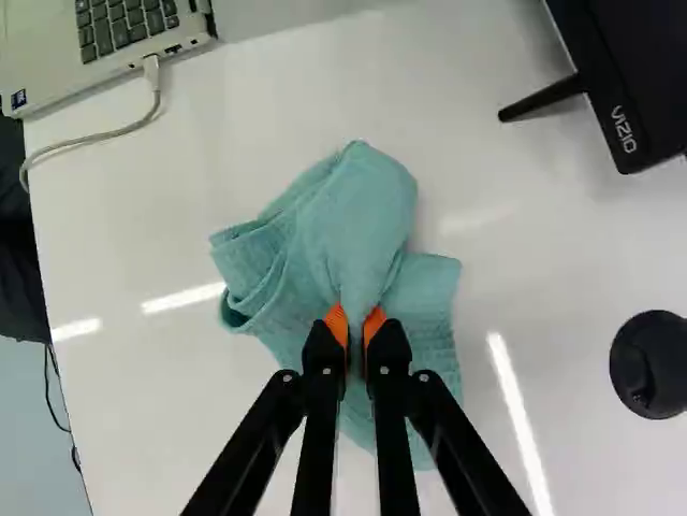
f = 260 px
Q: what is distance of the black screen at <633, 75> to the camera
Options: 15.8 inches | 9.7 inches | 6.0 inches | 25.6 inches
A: 6.0 inches
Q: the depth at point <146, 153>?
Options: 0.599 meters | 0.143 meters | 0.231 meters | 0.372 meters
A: 0.231 meters
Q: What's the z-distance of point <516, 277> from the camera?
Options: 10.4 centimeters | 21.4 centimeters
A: 21.4 centimeters
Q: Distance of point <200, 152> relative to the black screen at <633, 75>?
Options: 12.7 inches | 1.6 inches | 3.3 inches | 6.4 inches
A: 12.7 inches
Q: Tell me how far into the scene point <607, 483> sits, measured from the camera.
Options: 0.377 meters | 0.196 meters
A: 0.196 meters
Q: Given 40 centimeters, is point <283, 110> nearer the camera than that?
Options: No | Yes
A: Yes
